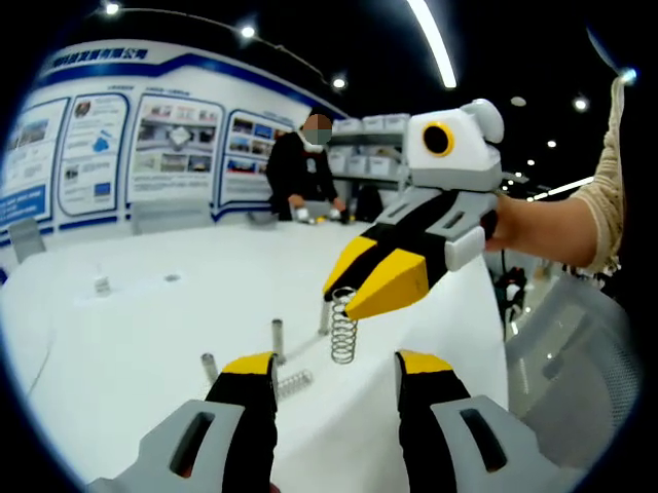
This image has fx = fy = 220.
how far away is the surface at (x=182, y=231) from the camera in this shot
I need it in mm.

about 813 mm

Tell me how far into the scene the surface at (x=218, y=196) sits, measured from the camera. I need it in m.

about 2.005 m

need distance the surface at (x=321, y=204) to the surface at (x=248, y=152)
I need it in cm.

about 128.4 cm

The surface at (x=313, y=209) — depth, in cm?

about 149.0 cm

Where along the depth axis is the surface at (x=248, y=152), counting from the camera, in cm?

about 212.8 cm

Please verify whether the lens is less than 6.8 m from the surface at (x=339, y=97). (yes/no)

yes

